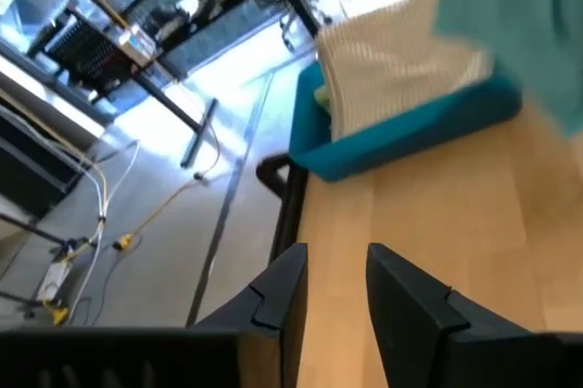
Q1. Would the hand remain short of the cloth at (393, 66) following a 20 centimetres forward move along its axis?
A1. yes

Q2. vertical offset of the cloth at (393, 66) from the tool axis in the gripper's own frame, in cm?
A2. 6.0 centimetres up

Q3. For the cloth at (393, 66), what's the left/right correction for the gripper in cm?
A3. 8.8 centimetres to the right

